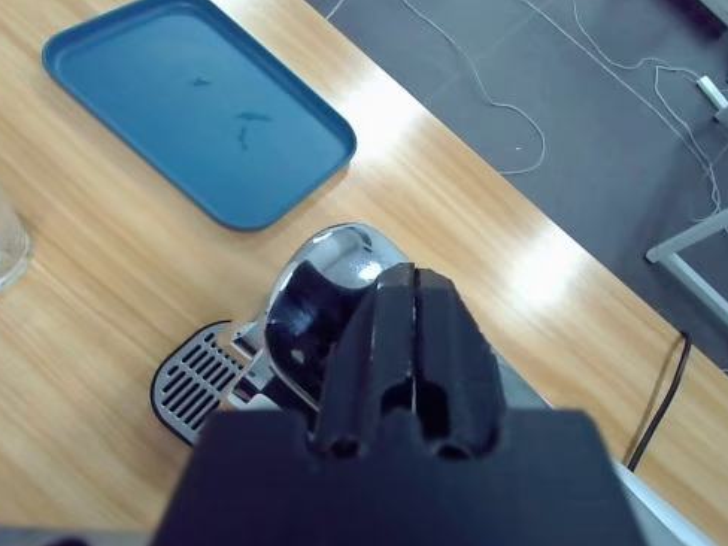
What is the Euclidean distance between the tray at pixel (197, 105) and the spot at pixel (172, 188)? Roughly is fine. The real-world distance between the tray at pixel (197, 105) and the spot at pixel (172, 188) is approximately 90 millimeters.
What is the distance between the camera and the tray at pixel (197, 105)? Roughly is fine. In this image, the depth of the tray at pixel (197, 105) is roughly 418 millimeters.
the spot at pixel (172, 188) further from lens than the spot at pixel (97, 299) Yes.
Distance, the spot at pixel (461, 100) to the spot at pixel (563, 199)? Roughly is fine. The spot at pixel (461, 100) and the spot at pixel (563, 199) are 527 millimeters apart.
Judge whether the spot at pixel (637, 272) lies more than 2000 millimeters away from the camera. No.
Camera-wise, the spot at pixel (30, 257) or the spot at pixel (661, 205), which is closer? Between the spot at pixel (30, 257) and the spot at pixel (661, 205), the one closer to the camera is the spot at pixel (30, 257).
